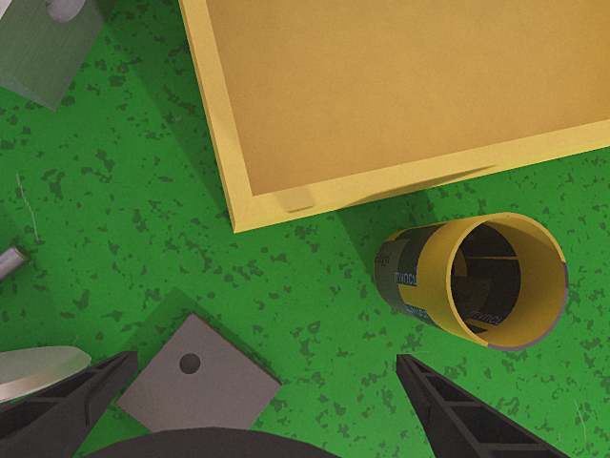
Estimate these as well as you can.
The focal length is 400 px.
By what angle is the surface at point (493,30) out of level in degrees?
0
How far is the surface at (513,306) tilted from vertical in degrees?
0
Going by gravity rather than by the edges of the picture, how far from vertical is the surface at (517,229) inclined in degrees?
0
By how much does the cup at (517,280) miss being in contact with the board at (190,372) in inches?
3
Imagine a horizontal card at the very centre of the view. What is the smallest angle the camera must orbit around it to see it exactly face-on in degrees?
11
